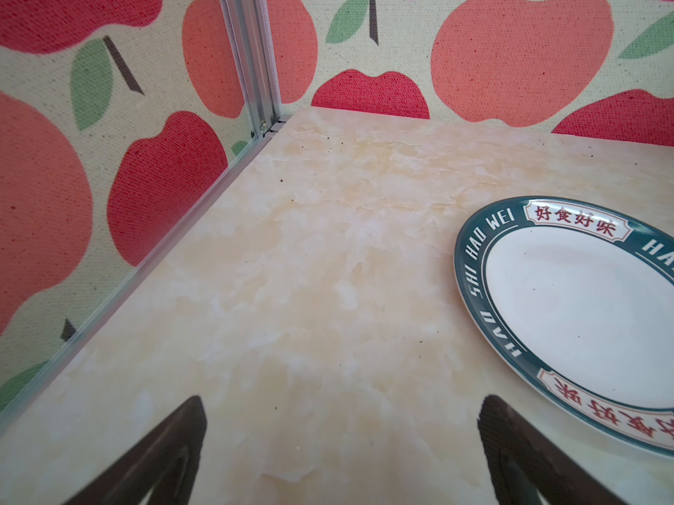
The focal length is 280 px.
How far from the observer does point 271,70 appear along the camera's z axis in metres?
0.412

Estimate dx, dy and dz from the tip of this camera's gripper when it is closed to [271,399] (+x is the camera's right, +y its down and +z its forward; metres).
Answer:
(-0.039, 0.030, 0.070)

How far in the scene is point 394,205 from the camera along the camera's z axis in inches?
10.73

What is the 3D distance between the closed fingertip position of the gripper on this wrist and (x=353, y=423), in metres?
0.072

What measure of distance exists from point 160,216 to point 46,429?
203 millimetres

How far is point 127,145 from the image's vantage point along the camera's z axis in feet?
0.867

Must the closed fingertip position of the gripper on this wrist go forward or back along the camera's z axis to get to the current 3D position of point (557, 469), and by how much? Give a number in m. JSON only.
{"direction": "back", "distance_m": 0.032}

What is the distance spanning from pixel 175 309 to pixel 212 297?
0.026 meters

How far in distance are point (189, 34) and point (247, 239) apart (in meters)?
0.235

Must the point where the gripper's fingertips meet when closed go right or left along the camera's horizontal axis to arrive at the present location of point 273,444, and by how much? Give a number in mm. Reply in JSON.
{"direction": "left", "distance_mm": 35}

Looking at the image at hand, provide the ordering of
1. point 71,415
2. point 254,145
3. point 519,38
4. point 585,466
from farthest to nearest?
point 254,145 > point 519,38 > point 71,415 > point 585,466

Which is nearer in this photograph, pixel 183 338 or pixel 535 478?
pixel 535 478

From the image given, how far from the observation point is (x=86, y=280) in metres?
0.250

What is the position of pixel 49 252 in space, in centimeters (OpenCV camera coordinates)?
(-22.0, 0.0, 22.1)

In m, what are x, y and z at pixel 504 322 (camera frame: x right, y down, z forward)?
(0.109, 0.042, 0.182)

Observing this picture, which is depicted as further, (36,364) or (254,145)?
(254,145)

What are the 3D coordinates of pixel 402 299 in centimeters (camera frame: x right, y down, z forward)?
(4.8, 3.2, 20.5)

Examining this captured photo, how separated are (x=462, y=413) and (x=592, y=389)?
0.251 ft

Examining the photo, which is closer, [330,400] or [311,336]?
[330,400]

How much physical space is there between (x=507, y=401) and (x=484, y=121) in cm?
34.8

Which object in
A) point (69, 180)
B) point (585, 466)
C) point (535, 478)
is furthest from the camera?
point (69, 180)

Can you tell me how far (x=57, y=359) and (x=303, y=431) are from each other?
216 millimetres

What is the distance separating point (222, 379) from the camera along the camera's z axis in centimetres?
17.4

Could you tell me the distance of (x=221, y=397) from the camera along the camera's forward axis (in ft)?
0.547

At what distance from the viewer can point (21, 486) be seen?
0.474 ft

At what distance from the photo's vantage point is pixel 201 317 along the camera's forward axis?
201mm

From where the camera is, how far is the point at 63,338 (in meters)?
0.241
